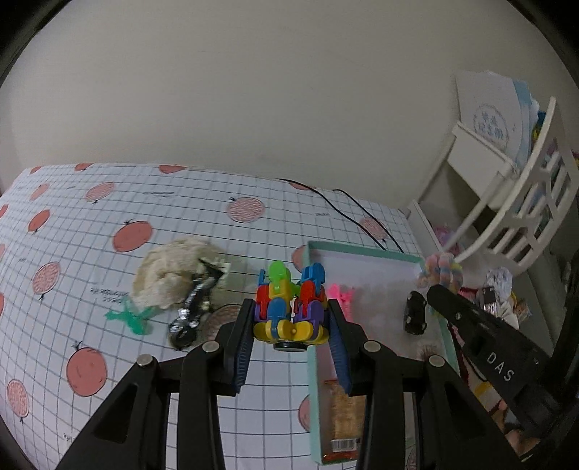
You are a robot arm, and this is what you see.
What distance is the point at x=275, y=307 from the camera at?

3.9 in

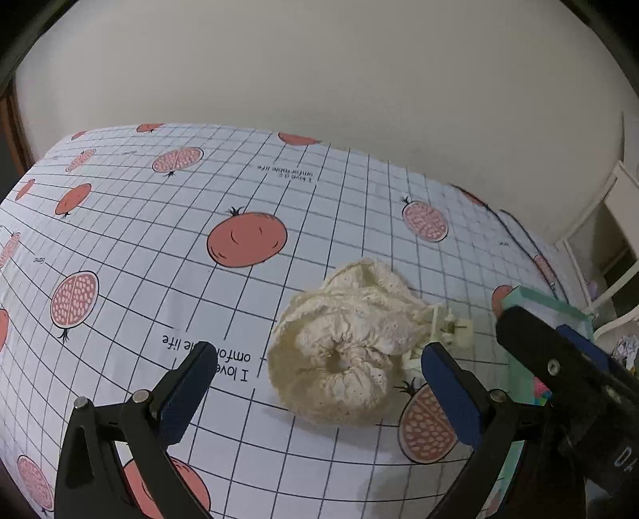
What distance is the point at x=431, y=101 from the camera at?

11.3 in

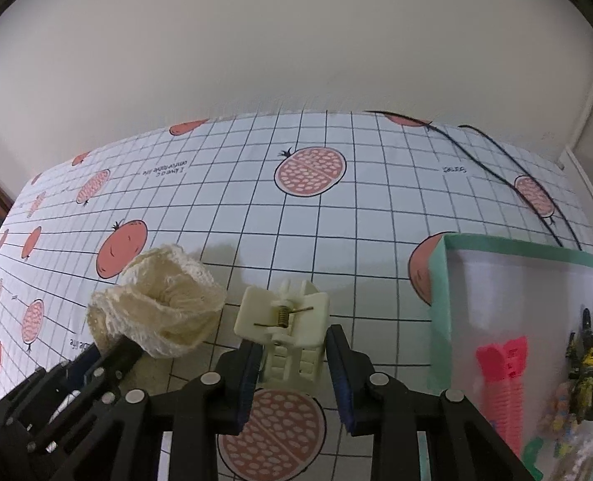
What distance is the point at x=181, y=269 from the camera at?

5.8 in

